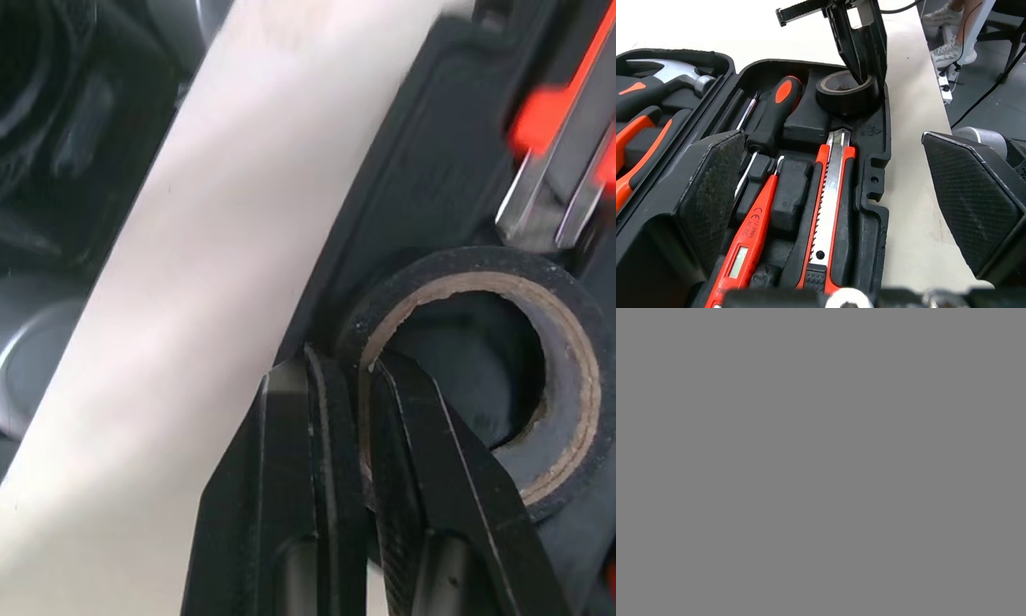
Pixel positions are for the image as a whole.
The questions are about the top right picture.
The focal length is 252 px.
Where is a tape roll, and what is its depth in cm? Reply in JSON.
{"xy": [841, 103], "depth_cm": 21.3}
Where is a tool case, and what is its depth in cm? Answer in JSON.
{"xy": [881, 192], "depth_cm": 16.4}
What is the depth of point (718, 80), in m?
0.24
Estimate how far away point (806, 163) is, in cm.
19.1
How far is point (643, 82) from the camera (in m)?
0.24
